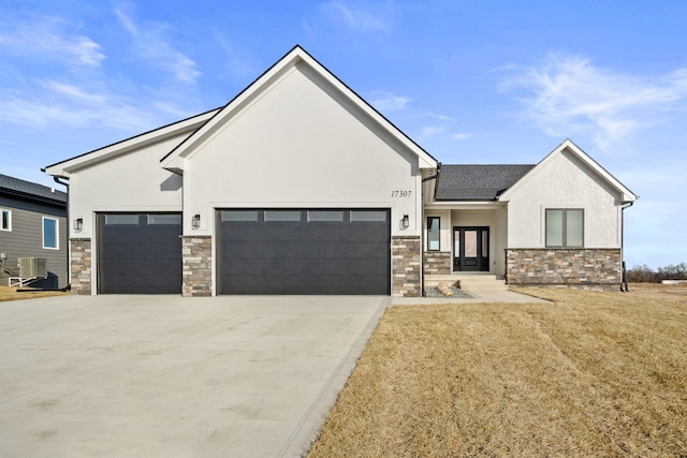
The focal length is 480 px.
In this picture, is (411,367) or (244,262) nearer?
(411,367)

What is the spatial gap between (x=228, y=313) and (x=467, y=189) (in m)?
12.5

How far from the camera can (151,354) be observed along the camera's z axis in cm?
702

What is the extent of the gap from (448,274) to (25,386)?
54.2ft

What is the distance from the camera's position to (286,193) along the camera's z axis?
48.0ft

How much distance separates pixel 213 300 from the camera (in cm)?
1384

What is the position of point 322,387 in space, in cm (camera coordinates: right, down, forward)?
(-23, 174, 522)

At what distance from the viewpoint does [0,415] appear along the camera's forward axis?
448 cm

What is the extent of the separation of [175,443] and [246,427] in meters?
0.59

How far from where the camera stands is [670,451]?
148 inches

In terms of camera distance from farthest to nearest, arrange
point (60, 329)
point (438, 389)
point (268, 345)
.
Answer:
1. point (60, 329)
2. point (268, 345)
3. point (438, 389)

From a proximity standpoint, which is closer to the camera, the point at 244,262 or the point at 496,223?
the point at 244,262

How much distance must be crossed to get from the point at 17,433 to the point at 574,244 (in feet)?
59.5

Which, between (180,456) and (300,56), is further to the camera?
(300,56)

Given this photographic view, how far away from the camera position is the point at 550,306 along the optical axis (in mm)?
11867

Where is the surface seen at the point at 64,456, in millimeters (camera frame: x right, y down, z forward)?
(-2103, 1718, 3600)

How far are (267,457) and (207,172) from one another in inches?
487

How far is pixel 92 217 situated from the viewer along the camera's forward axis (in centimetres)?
1583

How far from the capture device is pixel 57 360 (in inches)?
262

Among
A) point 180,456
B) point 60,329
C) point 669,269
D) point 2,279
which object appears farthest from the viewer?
point 669,269

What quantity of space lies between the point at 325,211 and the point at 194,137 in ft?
15.0

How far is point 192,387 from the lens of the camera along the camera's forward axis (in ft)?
17.4

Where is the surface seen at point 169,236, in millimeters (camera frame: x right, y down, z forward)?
(-5738, 247, 15680)
